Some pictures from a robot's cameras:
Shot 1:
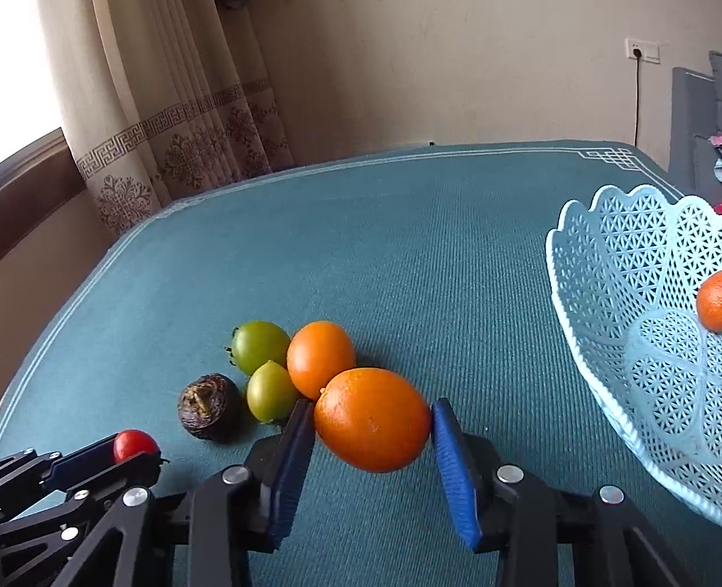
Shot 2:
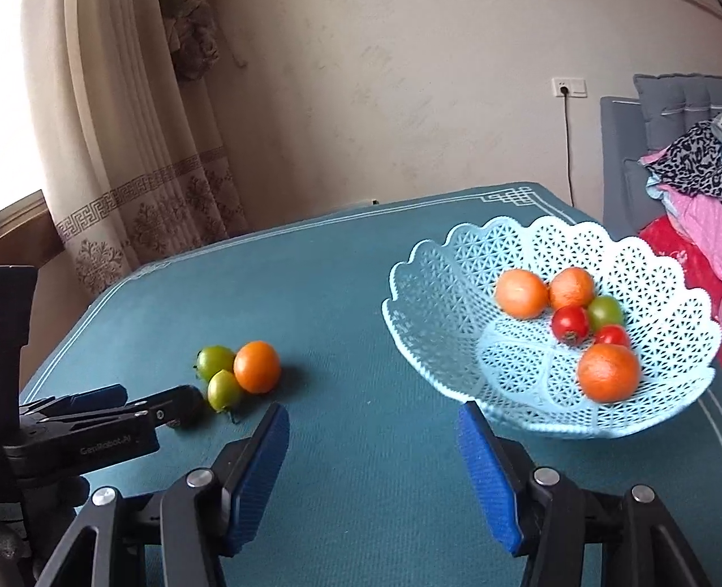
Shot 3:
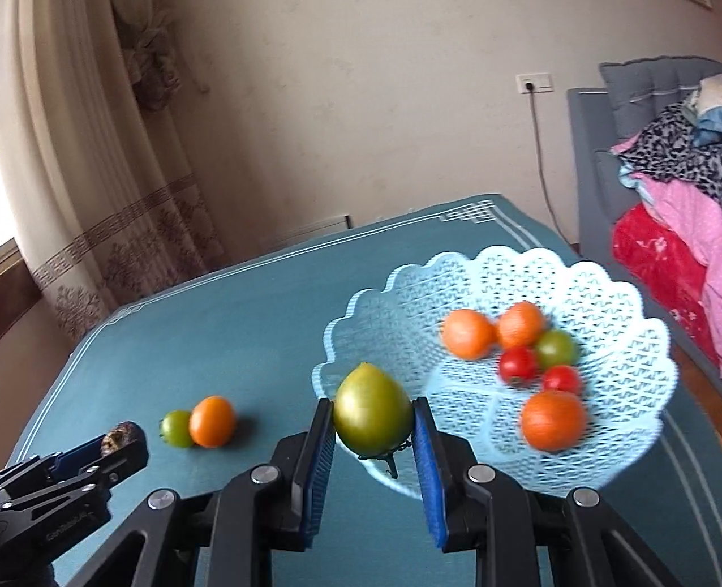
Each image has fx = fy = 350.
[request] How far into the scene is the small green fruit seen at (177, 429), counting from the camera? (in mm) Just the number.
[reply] 246
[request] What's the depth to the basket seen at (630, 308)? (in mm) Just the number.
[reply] 182
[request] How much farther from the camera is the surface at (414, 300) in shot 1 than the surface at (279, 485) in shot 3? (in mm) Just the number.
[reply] 149
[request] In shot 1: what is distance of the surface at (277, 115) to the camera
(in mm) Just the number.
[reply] 1272
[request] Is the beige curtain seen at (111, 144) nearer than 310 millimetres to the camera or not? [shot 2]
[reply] no
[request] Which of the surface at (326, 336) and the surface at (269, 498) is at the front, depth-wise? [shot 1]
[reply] surface at (269, 498)
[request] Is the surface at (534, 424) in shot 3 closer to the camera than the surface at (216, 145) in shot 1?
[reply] yes
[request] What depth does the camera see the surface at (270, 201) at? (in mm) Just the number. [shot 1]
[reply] 417
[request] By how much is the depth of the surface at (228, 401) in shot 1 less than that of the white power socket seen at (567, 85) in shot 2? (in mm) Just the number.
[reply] 979
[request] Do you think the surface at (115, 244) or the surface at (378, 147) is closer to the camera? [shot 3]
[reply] surface at (115, 244)
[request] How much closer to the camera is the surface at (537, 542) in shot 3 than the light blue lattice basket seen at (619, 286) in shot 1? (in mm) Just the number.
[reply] 107
